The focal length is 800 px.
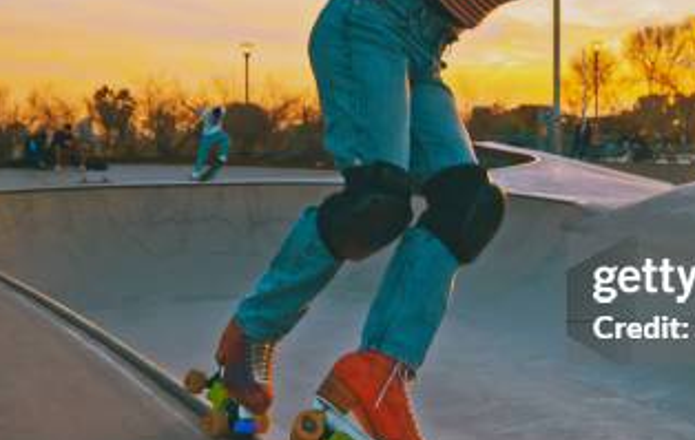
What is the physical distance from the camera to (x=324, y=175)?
83.6 ft

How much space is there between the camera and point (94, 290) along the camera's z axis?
10.5m

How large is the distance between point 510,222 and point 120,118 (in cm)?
3990

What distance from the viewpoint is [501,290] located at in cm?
859

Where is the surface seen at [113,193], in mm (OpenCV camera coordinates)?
(-3485, -431, 12660)

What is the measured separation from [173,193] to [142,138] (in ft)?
116

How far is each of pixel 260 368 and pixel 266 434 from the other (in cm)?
20

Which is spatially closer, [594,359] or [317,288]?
[317,288]

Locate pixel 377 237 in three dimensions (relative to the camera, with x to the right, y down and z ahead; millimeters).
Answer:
(85, 46, 2199)

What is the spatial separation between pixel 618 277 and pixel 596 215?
91 centimetres

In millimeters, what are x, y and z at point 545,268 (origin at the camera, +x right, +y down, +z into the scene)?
(2080, 510, 8284)

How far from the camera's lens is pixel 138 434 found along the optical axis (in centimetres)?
238

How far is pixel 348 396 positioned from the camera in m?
2.10

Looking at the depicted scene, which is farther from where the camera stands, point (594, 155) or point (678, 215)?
point (594, 155)

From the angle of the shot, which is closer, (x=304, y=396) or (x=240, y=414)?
(x=240, y=414)

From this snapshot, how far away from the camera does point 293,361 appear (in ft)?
22.6

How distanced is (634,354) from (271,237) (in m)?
7.50

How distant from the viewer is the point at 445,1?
2161mm

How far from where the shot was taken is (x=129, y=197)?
12572 millimetres

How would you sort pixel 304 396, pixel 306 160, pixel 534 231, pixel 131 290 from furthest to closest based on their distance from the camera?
pixel 306 160 → pixel 131 290 → pixel 534 231 → pixel 304 396

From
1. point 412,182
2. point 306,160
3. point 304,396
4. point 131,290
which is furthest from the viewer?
point 306,160

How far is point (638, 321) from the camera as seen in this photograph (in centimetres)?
620

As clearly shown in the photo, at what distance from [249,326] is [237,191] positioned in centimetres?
1064
